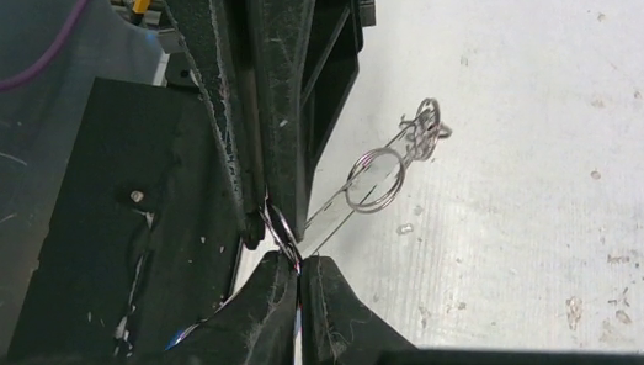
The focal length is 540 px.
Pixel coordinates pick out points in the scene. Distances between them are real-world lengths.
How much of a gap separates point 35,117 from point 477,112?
0.33 meters

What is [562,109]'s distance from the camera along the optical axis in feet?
1.33

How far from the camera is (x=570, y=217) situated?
0.38m

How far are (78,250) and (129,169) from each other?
6.7 cm

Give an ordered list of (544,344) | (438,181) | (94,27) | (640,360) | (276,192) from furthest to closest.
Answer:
(94,27)
(438,181)
(544,344)
(276,192)
(640,360)

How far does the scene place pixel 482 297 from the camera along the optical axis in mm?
358

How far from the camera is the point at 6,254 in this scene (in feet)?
1.19

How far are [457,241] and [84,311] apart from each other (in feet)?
0.84

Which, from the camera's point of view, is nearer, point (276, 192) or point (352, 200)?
point (276, 192)

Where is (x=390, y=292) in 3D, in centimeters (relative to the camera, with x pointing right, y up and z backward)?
(4.6, -7.4, -35.7)

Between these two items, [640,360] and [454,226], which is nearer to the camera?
[640,360]

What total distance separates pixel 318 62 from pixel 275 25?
27 mm

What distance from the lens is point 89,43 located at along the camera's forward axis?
42.0 cm

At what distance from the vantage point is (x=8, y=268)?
35.8 cm

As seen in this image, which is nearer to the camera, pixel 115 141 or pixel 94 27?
pixel 115 141

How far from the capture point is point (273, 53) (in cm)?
13.7

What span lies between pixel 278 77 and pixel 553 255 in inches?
11.67

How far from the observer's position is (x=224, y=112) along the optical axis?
14.1cm

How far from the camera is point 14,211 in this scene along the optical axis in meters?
0.37

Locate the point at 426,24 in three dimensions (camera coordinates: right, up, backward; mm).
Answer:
(83, 125, -431)

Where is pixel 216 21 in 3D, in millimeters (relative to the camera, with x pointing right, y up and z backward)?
(-27, 41, -139)

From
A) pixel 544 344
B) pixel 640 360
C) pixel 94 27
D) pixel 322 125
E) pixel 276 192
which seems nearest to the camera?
pixel 640 360

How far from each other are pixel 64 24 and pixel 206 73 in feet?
1.12
